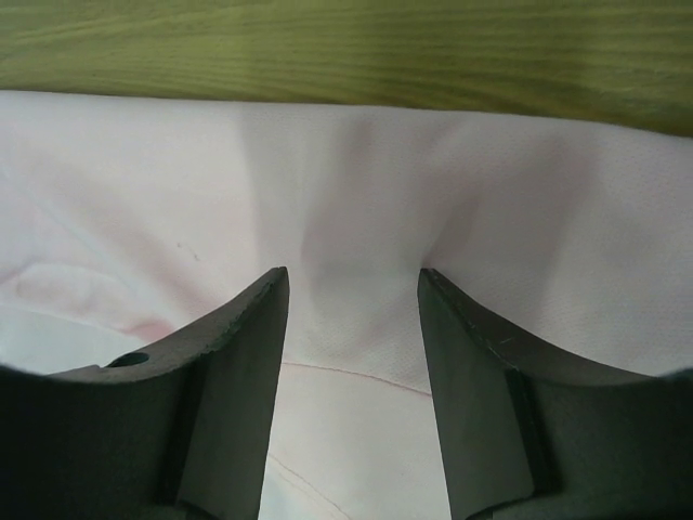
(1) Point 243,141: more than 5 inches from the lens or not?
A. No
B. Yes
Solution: B. Yes
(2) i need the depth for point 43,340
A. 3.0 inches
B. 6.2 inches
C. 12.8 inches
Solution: C. 12.8 inches
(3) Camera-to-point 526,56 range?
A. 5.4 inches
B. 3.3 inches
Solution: A. 5.4 inches
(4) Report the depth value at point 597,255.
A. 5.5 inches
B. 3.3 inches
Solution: A. 5.5 inches
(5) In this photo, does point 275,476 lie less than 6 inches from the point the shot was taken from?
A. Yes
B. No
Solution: B. No
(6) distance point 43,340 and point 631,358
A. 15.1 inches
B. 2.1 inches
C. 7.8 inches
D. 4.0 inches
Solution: A. 15.1 inches
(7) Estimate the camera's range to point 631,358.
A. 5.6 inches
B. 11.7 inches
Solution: A. 5.6 inches
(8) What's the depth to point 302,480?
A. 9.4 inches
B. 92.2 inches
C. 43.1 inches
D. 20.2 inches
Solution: A. 9.4 inches
